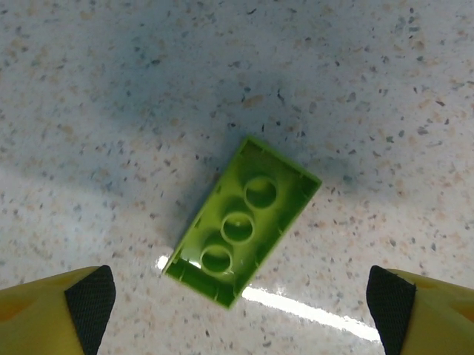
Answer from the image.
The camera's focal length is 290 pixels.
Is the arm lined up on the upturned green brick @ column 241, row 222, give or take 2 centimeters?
Yes
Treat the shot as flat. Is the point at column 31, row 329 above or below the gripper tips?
Below
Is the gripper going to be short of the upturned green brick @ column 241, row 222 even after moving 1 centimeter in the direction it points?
Yes
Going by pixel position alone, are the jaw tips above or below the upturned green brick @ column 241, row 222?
Below
